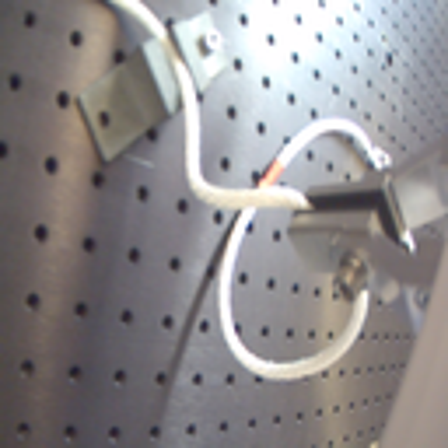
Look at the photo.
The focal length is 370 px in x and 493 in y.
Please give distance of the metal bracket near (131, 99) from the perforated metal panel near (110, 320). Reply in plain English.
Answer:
The distance separating the metal bracket near (131, 99) and the perforated metal panel near (110, 320) is roughly 3.4 inches.
